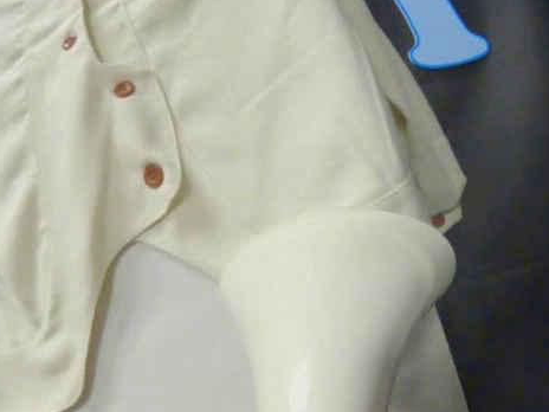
Measure the straight-line distance from the cream button-up shirt at pixel (152, 101) to pixel (273, 345). Use mm. A rough figure will do. Format: JSON
Answer:
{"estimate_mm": 187}
Measure the straight-line distance from pixel (40, 345) to pixel (4, 364). Use mm. A rough figure will do. Format: JSON
Answer:
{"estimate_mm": 45}
Measure the straight-line distance from pixel (102, 393) to pixel (253, 207). Use mm. A rough figure will do. Format: JSON
Answer:
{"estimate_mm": 171}
Measure the straight-line distance from pixel (157, 224) to pixel (179, 359). Use mm. A rough figure will do. Format: JSON
Answer:
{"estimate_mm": 93}
Checking: how far is pixel (157, 224) from my camera right now (mm)? A rough figure will do. Format: JSON
Answer:
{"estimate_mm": 222}
camera to the cream button-up shirt at pixel (152, 101) distance pls
Use mm. A rough figure will do. Format: JSON
Answer:
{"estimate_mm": 230}
Let me know the depth of pixel (102, 393). Use mm. A rough figure will do. Format: JSON
Answer:
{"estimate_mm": 210}
Which one is deeper in the image, pixel (179, 359) or pixel (273, 345)? Format: JSON
Answer:
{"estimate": "pixel (179, 359)"}
